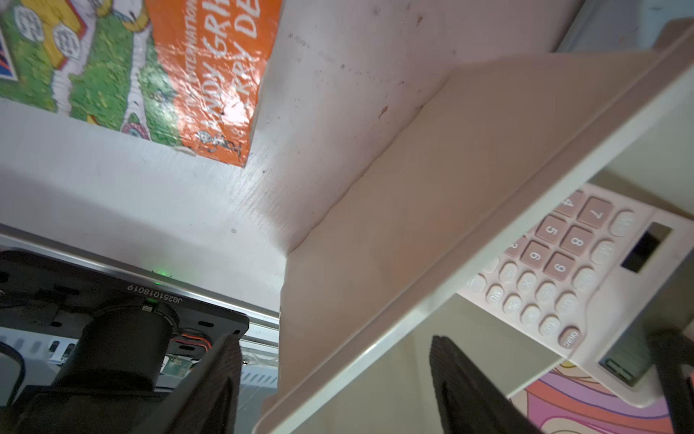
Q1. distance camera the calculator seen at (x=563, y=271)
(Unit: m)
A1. Depth: 0.197m.

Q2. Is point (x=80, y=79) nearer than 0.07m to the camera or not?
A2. No.

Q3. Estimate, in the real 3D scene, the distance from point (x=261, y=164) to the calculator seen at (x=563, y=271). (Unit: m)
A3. Approximately 0.259m.

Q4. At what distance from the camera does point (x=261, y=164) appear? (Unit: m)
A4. The depth is 0.198m.

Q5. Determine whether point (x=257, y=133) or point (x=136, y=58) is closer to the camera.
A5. Point (x=136, y=58) sits closer.

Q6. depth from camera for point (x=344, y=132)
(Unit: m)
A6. It's roughly 0.204m from the lens.

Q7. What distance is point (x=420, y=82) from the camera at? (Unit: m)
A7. 0.201m or so.

